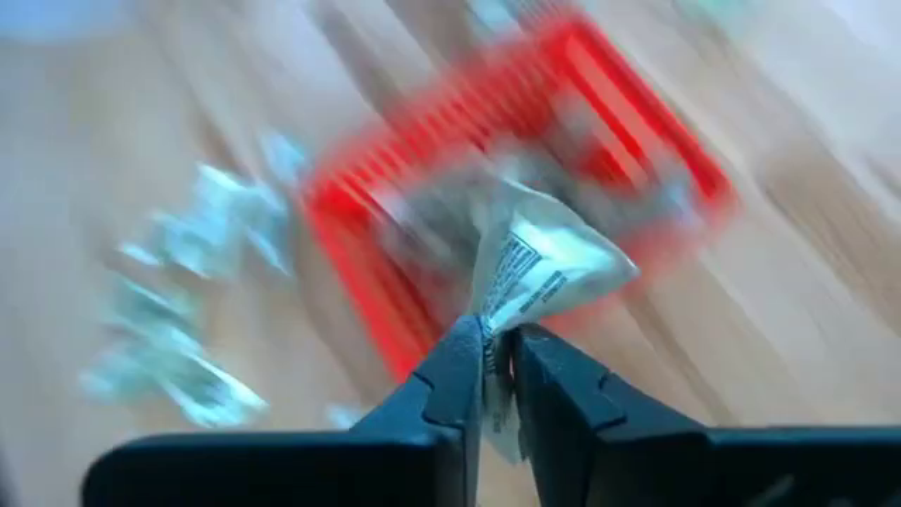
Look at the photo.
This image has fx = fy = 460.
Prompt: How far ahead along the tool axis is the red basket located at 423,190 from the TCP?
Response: Roughly 13.3 cm ahead of the tips.

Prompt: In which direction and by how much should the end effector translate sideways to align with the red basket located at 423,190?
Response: About 2.8 cm to the left.

